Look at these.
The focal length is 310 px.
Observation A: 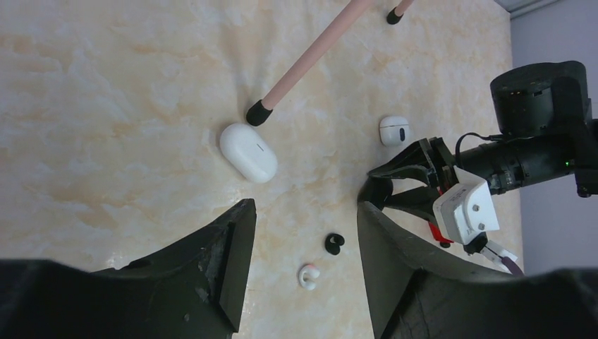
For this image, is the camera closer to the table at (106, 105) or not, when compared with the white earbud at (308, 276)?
Yes.
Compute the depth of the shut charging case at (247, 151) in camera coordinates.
11.4 in.
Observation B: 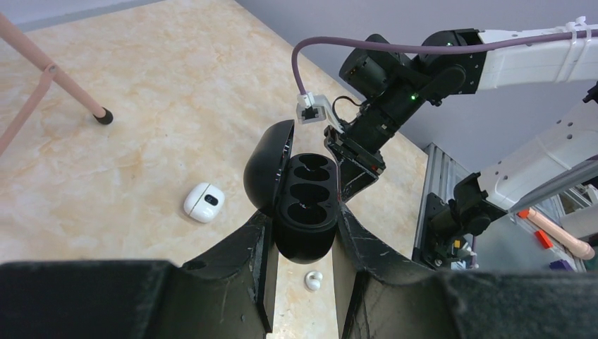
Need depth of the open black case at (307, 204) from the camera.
4.6 in.
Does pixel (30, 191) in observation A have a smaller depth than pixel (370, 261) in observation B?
No.
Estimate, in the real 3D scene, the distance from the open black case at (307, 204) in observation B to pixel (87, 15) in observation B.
24.0 in.
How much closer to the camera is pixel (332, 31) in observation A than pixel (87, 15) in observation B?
10.6 in.
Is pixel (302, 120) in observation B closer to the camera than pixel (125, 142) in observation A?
No.
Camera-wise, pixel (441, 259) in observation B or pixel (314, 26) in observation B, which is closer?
Pixel (441, 259) in observation B.
